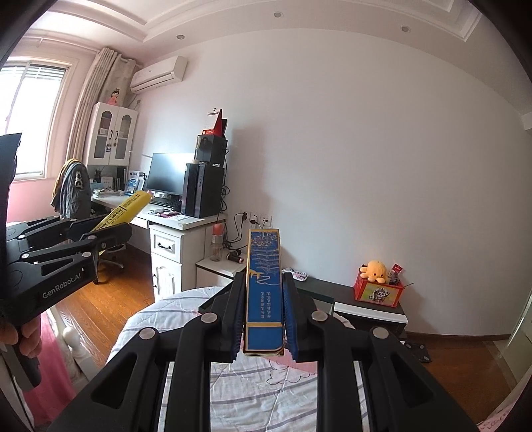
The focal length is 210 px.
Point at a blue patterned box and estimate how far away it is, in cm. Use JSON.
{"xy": [263, 332], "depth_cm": 8.1}
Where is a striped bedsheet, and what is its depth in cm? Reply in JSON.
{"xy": [255, 393], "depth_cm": 26.4}
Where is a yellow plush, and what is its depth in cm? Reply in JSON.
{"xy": [375, 270], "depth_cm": 115.7}
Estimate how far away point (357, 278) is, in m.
1.36
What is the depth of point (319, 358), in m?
0.06
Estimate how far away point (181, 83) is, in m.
1.65
